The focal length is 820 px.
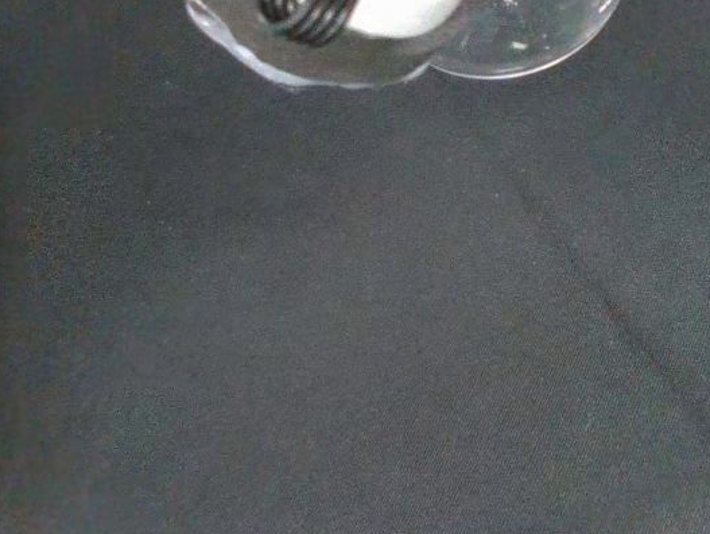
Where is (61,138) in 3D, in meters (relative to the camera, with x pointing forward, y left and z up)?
(0.307, 0.107, 0.047)

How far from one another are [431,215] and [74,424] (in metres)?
0.130

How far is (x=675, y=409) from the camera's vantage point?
9.22 inches

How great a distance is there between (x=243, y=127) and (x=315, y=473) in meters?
0.131

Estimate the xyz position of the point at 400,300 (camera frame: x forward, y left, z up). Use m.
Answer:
(0.260, -0.015, -0.011)

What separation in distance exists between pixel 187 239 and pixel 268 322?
1.72 inches

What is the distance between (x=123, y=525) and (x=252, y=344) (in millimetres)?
63

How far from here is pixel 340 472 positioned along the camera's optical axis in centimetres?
23.6

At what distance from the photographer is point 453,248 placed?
0.267 metres

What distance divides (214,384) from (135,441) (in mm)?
28

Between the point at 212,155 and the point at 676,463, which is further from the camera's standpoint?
the point at 212,155

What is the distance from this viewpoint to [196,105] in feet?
1.008

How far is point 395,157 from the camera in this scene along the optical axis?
287mm

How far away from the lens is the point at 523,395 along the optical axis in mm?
241

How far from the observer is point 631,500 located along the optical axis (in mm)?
223

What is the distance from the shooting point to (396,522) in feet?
0.746

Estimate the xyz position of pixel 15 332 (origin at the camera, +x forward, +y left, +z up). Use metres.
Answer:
(0.269, 0.109, -0.021)

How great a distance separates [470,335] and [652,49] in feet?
0.429

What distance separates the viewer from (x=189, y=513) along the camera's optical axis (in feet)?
0.771

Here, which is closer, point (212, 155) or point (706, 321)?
point (706, 321)
